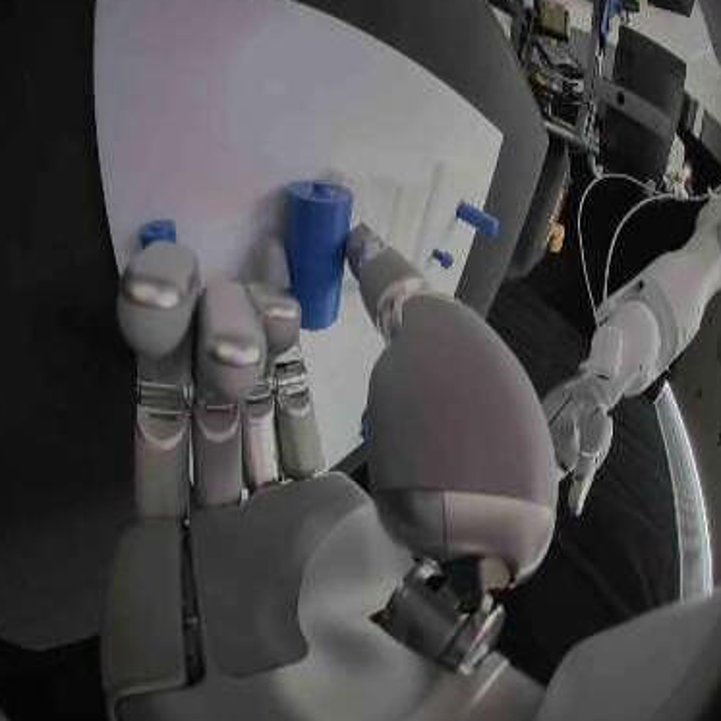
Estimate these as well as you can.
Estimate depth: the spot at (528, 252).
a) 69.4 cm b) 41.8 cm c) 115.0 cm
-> c
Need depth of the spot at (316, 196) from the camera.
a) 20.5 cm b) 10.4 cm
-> b
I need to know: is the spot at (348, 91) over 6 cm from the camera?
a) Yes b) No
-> a
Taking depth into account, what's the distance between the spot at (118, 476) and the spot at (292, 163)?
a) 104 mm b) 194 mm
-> b
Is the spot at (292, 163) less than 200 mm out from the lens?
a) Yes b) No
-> a
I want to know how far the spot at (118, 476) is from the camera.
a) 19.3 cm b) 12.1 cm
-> b
